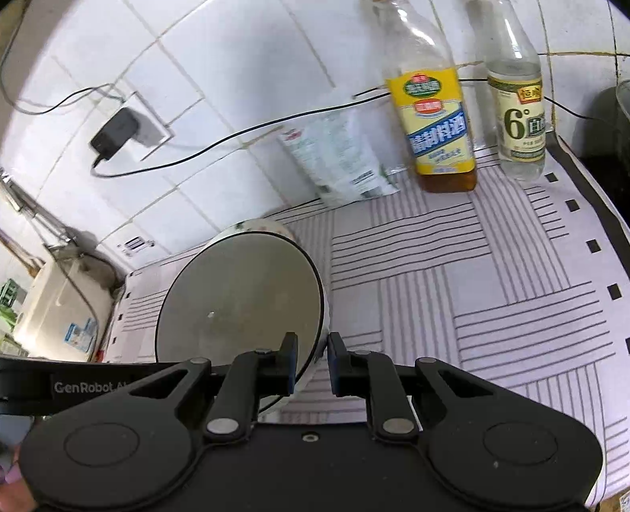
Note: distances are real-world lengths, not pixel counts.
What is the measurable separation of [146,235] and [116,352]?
256 mm

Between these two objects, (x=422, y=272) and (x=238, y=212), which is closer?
(x=422, y=272)

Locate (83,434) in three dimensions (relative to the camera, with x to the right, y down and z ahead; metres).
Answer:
(-0.049, 0.037, 0.040)

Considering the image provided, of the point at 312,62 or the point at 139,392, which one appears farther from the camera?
the point at 312,62

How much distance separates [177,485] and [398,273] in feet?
0.988

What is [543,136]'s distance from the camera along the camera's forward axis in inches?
9.77

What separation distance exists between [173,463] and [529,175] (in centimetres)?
41.0

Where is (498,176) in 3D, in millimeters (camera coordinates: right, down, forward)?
(237, -106, 324)

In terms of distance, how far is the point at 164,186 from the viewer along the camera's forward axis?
45.3cm

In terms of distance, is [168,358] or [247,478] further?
[168,358]

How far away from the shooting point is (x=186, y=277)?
189mm

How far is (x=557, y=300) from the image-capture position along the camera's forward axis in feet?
0.684

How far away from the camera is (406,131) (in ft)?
0.989

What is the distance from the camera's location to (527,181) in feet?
0.976

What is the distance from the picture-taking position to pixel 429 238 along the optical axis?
321mm

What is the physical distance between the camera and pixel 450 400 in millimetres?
62

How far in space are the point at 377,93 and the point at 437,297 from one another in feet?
0.837
